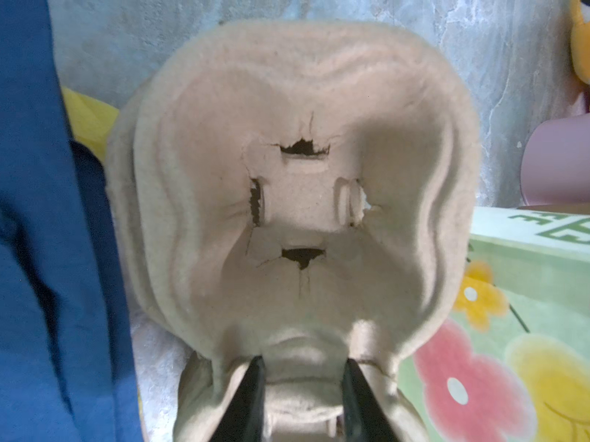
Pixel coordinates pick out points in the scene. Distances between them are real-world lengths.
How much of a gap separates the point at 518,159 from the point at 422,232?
0.295 meters

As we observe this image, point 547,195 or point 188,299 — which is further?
point 547,195

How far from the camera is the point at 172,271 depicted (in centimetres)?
8.2

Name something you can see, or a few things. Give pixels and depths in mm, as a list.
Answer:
- brown pulp cup carrier (295, 115): 81 mm

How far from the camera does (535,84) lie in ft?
0.895

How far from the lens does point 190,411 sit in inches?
3.59

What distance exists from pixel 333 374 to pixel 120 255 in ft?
0.285

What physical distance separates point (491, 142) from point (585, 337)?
0.773 ft

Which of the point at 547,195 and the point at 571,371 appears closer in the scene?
the point at 571,371

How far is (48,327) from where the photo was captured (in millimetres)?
83

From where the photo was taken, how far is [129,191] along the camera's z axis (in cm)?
8.2

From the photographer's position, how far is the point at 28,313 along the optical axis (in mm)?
78

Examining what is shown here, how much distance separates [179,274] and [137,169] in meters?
0.033

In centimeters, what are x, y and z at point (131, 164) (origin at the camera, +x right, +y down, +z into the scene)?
(-5.2, -1.7, 8.0)

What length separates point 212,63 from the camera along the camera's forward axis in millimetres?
70

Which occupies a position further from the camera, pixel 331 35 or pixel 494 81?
pixel 494 81

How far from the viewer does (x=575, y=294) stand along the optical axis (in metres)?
0.083

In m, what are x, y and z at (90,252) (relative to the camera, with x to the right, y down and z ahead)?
(-0.065, 0.009, 0.080)
